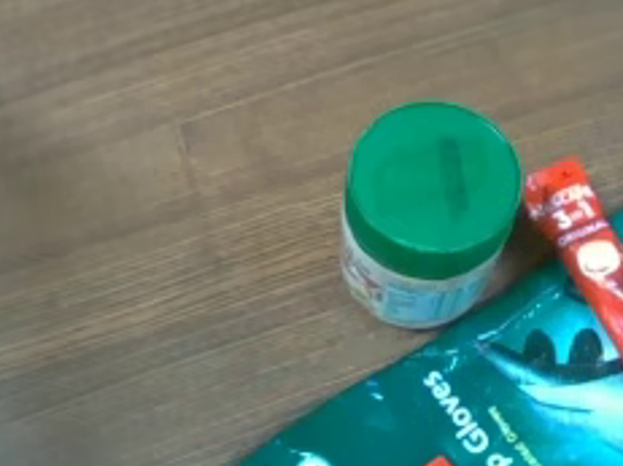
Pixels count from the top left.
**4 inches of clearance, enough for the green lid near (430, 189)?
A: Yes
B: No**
A

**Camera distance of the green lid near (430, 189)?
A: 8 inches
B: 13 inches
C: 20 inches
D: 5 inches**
B

